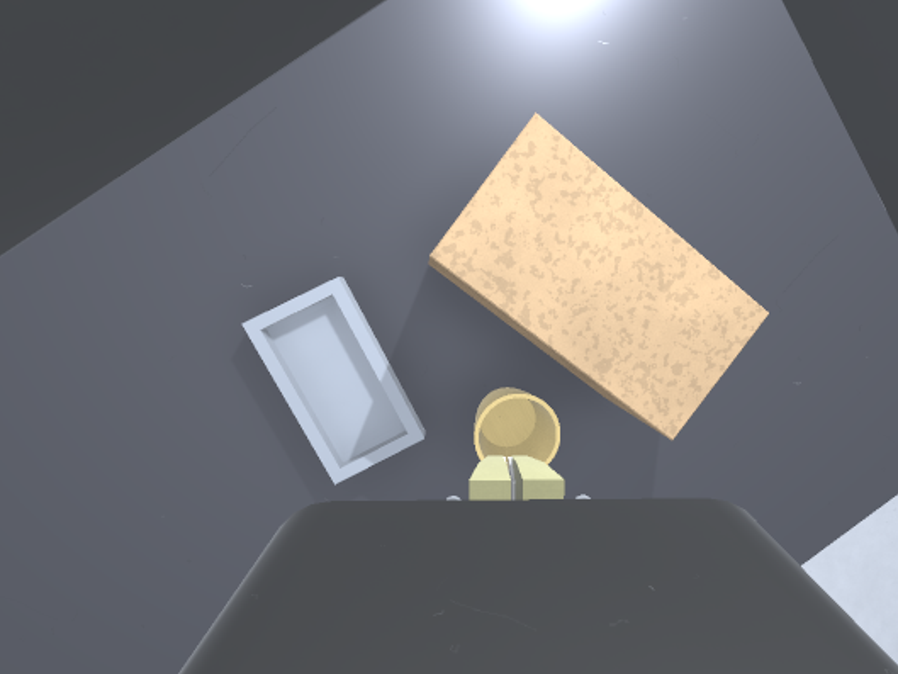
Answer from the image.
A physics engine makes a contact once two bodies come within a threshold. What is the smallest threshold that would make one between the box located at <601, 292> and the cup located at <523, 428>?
2.6 cm.
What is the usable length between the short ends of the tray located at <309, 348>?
10.3 cm.
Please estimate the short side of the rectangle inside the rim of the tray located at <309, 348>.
5.0 cm.
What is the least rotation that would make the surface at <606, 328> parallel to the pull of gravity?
90°.
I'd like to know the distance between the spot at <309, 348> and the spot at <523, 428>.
15.7 cm.
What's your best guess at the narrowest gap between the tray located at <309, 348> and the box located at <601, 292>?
5.5 cm.
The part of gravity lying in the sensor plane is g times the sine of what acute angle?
7°.
